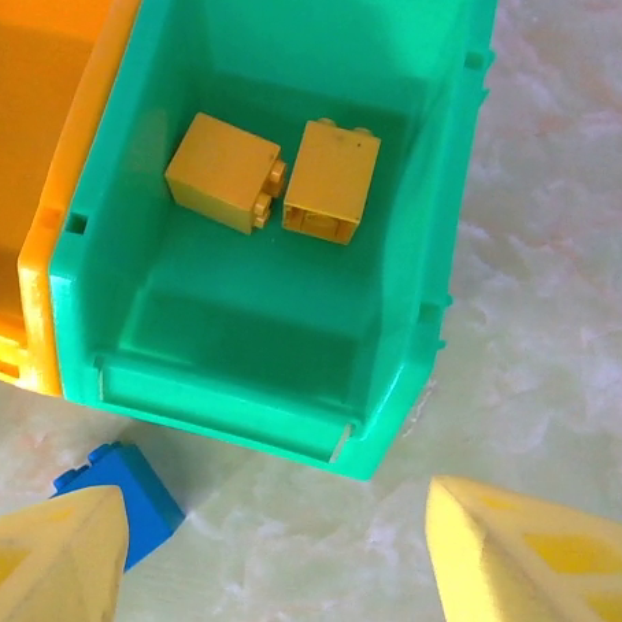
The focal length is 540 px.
I need to center on the green bin at <236, 421>. Shift left or right?

Left, I think.

